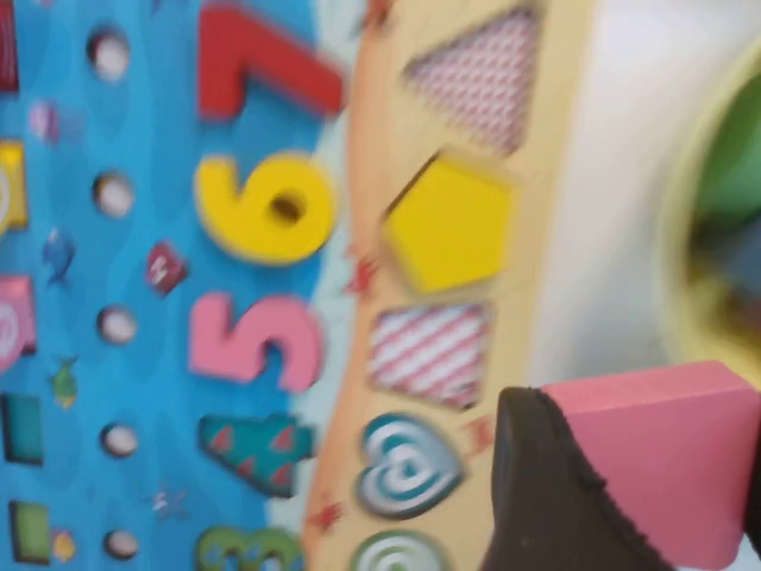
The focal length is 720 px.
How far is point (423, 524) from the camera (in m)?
0.237
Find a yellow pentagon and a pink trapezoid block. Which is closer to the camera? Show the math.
Yellow pentagon: at (445, 226), depth ≈ 19.8 cm
Pink trapezoid block: at (670, 433), depth ≈ 11.0 cm
Comparison: 11.0 < 19.8
Closer: pink trapezoid block
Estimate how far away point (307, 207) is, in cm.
19.8
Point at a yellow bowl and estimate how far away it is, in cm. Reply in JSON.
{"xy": [702, 332], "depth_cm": 19.2}
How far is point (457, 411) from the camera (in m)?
0.223
